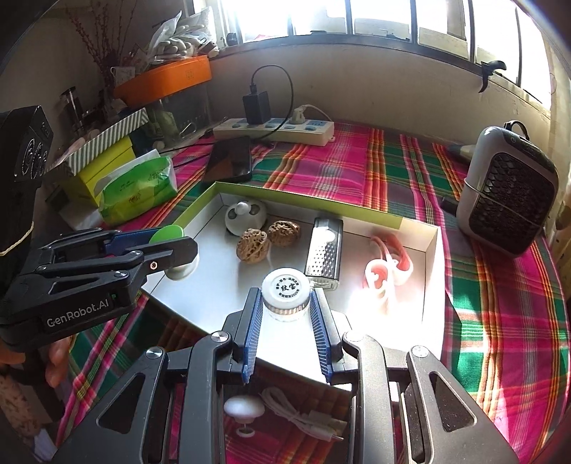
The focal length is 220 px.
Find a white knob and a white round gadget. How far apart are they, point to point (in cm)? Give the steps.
White knob: at (244, 407), depth ≈ 10.1 cm
White round gadget: at (246, 216), depth ≈ 21.6 cm
Difference in the image plane ≈ 12.3 cm
Depth difference = 21.6 - 10.1 = 11.5 cm
Distance = √(difference in the image plane² + depth difference²) = √(12.3² + 11.5²) = 16.8 cm
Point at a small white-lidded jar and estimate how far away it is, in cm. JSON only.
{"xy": [286, 291], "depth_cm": 11.3}
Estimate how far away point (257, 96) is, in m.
0.352
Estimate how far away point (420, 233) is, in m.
0.172
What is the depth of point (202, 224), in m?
0.235
